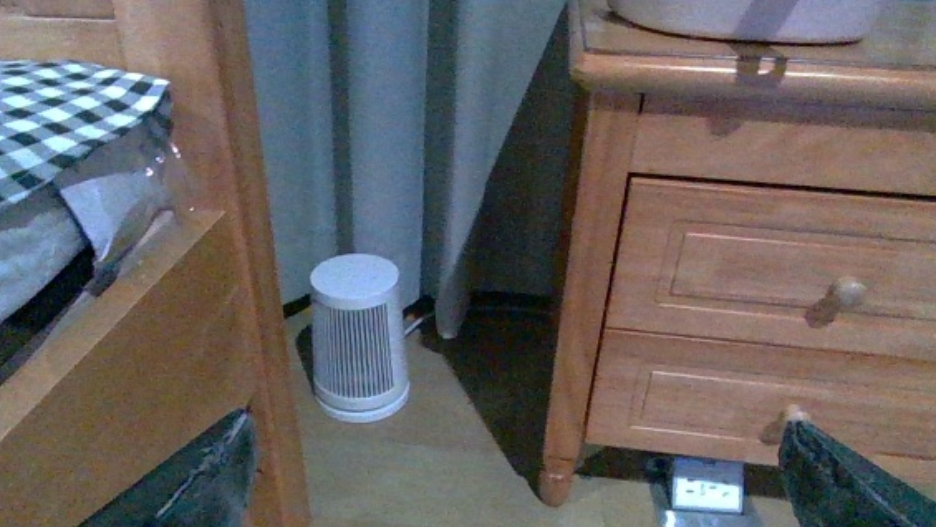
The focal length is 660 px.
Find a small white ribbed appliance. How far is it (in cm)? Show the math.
Position in the image: (360, 337)
Opposite edges: (356, 253), (362, 421)
Span in pixels = √((362 - 356)² + (421 - 253)²) = 168 px
Actual span ≈ 22.0 cm
Distance = focal length × actual span / span in pixels = 660 × 22.0 / 168 = 86.4 cm
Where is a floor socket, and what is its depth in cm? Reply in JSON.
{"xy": [708, 488], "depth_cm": 73.5}
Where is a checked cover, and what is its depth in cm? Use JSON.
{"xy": [20, 126], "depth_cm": 32.3}
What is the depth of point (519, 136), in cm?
88.7
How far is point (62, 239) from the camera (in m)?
0.338
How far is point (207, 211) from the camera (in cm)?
46.1
